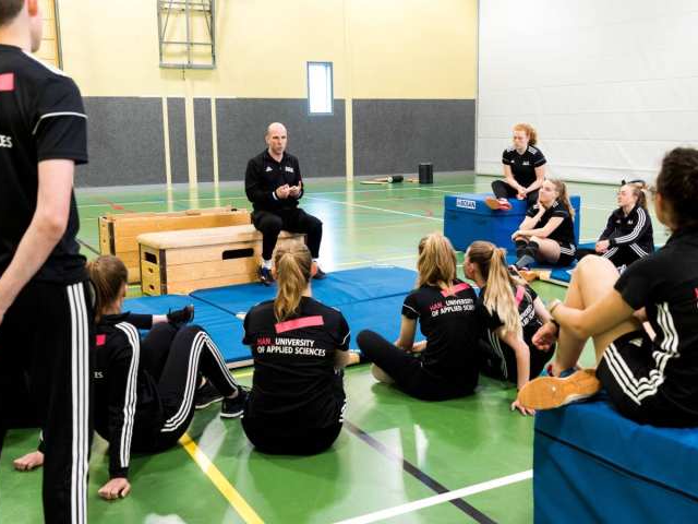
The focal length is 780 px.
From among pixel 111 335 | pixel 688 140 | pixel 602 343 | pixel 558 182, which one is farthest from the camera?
pixel 688 140

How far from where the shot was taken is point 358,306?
5.87 metres

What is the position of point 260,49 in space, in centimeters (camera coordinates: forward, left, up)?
(1698, 192, 459)

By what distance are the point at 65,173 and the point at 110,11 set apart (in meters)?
14.9

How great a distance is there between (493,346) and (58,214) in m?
2.87

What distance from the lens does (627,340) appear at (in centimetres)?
248

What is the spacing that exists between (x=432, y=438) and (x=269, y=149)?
418 cm

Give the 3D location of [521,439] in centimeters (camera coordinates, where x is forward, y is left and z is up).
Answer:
(357, -79, -81)

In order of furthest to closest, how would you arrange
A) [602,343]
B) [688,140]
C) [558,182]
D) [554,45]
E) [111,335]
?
[554,45]
[688,140]
[558,182]
[111,335]
[602,343]

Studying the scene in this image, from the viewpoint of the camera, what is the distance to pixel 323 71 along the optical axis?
17.9 meters

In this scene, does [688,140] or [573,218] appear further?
[688,140]

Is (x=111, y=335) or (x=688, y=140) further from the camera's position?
(x=688, y=140)

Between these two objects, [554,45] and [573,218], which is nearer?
[573,218]

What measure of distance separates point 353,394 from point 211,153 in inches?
531

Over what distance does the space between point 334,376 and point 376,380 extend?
0.97 meters

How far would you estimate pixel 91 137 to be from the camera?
1594cm

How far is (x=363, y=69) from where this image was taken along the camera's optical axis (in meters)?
18.2

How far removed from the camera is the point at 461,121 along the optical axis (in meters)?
19.7

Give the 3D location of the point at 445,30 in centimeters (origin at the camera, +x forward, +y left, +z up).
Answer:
(1884, -233, 560)

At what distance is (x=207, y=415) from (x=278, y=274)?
1.01 meters

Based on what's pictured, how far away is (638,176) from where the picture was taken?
51.3 ft

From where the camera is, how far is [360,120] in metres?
18.5

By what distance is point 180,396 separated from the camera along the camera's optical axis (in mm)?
3495
